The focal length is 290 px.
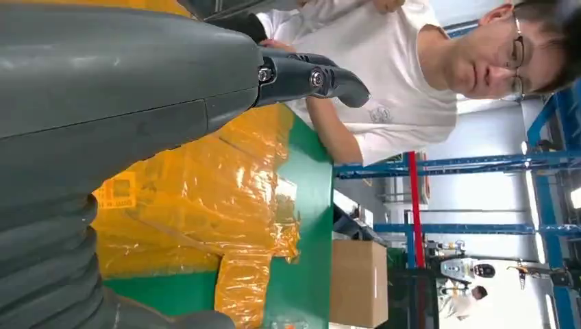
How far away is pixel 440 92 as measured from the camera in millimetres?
674

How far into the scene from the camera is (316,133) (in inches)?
30.88

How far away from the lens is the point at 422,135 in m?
0.740

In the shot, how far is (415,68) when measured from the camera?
0.660 meters

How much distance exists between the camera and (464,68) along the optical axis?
59.3 cm

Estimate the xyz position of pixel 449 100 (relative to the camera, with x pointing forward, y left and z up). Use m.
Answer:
(0.682, -0.359, 0.155)

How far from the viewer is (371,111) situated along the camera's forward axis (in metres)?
0.732

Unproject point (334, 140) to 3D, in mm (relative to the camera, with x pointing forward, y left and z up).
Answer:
(759, -99, 68)

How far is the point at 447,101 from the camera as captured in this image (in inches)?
26.93

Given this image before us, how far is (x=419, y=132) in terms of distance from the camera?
0.736 metres

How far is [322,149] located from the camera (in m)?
0.821
